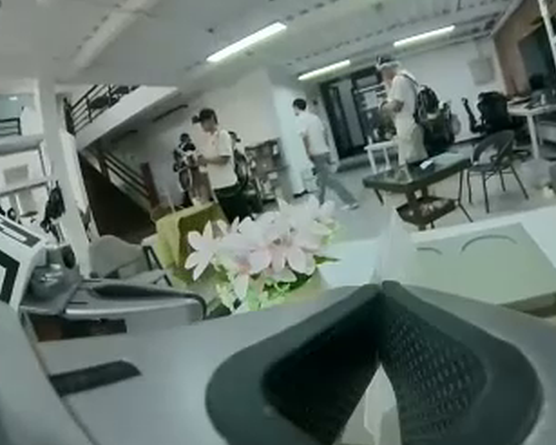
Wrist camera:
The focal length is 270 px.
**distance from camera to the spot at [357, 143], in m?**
4.8 metres

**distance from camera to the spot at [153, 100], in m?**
5.3 metres

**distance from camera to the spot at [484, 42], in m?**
3.4 metres

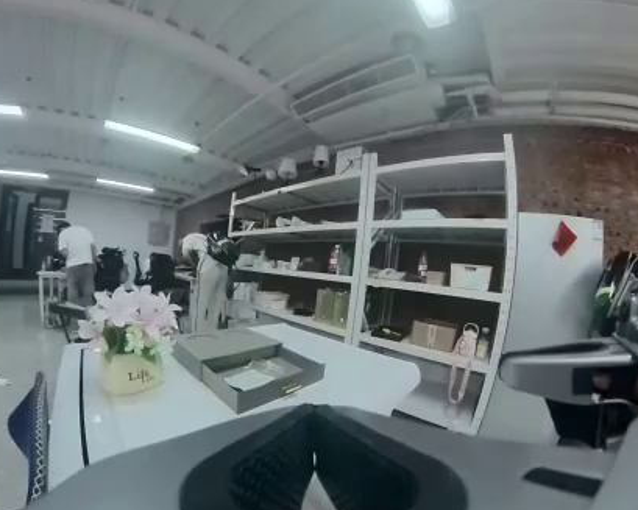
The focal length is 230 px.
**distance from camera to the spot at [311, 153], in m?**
3.2 metres

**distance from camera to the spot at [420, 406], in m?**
1.4 metres

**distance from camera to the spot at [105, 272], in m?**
3.3 metres

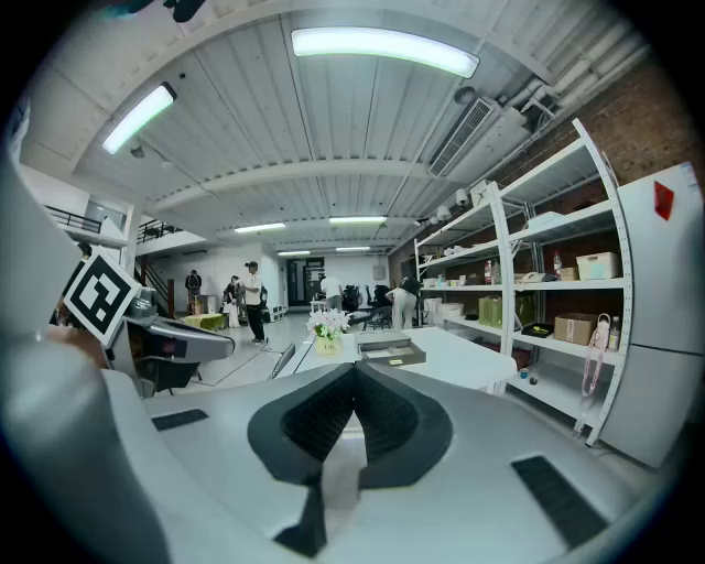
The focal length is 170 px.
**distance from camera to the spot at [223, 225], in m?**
3.7 metres

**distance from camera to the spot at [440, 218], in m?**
2.3 metres

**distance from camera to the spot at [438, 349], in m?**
0.7 metres

